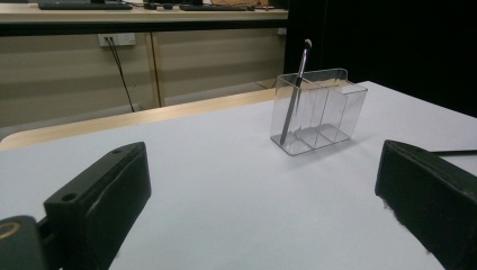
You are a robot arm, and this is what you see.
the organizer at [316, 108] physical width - 13 centimetres
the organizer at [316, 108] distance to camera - 32 centimetres
